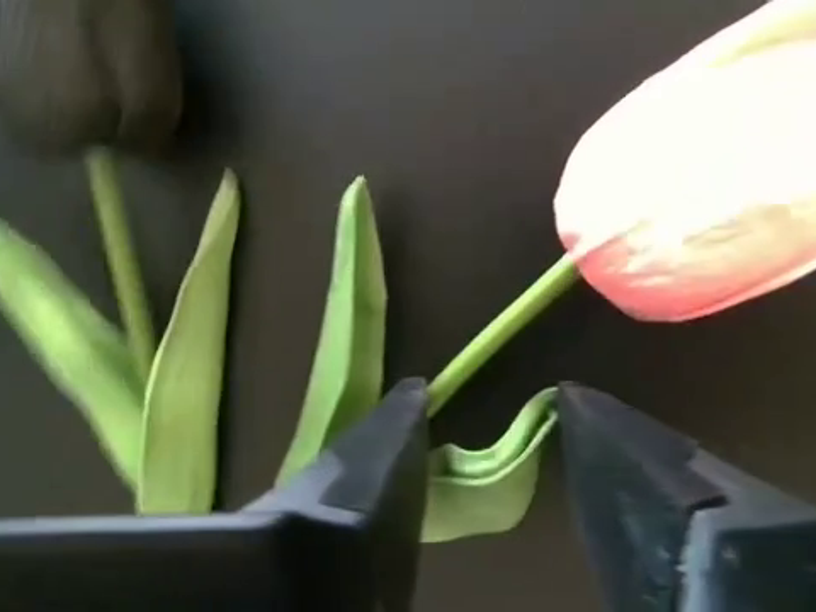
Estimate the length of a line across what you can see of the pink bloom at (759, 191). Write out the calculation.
Physical size ≈ 3.6 cm
Edges: (673, 62), (812, 270)
Apparent size = √((812 - 673)² + (270 - 62)²) = 250 px
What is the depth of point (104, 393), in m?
0.12
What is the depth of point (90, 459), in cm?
14.6
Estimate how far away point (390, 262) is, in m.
0.11
